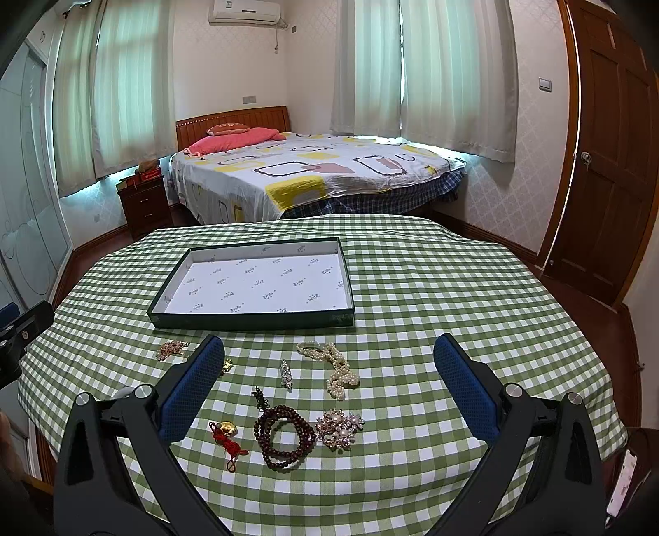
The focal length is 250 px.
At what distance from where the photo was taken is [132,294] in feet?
1.35

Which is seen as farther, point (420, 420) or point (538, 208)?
point (538, 208)

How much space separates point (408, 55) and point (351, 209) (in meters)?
1.46

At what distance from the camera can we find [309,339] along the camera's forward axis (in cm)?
34.0

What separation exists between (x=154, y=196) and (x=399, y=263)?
223.5 cm

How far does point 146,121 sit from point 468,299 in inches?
108.70

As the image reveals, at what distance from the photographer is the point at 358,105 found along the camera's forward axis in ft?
5.97

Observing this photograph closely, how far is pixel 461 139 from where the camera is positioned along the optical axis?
1.37 metres

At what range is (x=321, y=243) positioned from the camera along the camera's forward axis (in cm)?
51.2

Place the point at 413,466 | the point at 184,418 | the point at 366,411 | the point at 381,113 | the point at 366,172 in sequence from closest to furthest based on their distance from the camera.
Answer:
the point at 184,418 → the point at 413,466 → the point at 366,411 → the point at 366,172 → the point at 381,113

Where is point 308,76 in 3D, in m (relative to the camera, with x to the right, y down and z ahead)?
(-0.233, -2.067, 2.202)

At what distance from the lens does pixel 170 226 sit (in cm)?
202.6

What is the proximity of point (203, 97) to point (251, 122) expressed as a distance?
65.3 cm

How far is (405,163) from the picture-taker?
126.8 cm

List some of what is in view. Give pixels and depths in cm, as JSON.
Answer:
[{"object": "box", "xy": [251, 319], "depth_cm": 33.5}]

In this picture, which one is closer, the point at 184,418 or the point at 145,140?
the point at 184,418

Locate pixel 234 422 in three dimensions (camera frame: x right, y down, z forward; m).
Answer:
(-0.107, 0.176, 0.231)

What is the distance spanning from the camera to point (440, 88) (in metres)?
1.29
